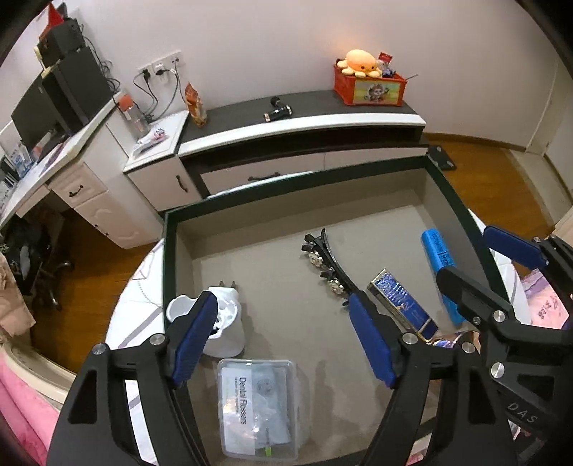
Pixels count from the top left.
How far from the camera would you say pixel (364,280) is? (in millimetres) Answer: From the lens, pixel (364,280) is about 193 millimetres away.
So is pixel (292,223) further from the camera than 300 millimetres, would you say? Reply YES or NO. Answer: NO
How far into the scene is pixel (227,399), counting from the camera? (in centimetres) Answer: Along the camera's viewing axis, pixel (227,399) is 12.7 centimetres out.
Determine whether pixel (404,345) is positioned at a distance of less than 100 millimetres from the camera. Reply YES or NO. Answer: YES
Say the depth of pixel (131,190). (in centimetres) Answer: The depth of pixel (131,190) is 89.0 centimetres.
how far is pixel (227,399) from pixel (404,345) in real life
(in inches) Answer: Pixel (404,345) and pixel (227,399) are 5.2 inches apart.
